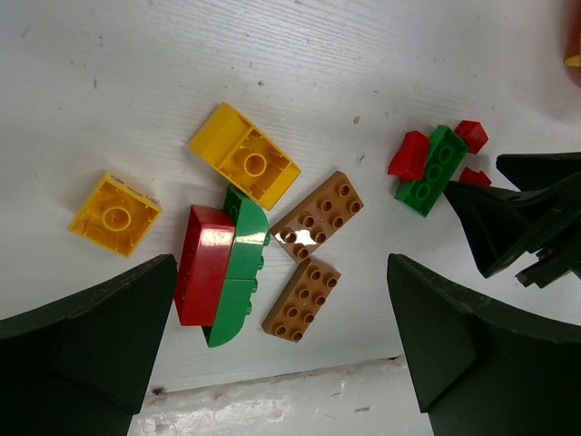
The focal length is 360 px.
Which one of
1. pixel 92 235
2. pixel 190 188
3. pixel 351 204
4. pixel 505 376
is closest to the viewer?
pixel 505 376

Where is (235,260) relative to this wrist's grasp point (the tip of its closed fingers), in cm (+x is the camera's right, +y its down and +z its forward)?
(-2.7, 0.5, 5.2)

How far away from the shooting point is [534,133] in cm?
31.4

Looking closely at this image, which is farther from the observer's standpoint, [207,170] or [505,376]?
[207,170]

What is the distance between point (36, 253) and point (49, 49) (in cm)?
10.2

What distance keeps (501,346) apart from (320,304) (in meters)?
0.199

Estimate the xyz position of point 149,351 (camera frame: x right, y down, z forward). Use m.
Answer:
(-0.051, 0.045, 0.124)

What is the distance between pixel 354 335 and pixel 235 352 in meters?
0.107

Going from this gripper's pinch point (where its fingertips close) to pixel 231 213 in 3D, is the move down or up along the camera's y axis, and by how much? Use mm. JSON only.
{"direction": "up", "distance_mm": 22}

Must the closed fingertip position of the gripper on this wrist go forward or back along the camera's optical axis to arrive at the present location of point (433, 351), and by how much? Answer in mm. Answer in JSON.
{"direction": "back", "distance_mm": 47}

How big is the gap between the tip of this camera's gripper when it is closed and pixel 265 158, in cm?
7.2

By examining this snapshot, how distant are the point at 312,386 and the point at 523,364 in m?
0.272

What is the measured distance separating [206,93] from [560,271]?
0.756 feet

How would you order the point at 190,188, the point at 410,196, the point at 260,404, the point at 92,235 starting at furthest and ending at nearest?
the point at 260,404 → the point at 410,196 → the point at 190,188 → the point at 92,235

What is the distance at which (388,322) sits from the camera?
32.1 cm

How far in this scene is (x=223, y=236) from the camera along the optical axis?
0.192 metres

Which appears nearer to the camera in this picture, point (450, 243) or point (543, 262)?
point (543, 262)

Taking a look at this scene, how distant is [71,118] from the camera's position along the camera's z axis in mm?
172

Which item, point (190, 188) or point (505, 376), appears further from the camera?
point (190, 188)

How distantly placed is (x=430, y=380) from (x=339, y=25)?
0.196m

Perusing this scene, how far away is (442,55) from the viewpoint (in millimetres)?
248

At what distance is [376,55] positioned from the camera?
227mm

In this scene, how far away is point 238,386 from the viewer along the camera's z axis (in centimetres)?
27.3

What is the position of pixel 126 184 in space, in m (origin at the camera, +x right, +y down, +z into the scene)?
(-0.086, -0.020, 0.182)

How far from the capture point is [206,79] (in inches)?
7.52

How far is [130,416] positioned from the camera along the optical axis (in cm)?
11.0

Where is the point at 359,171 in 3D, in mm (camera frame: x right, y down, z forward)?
(47, -37, 252)
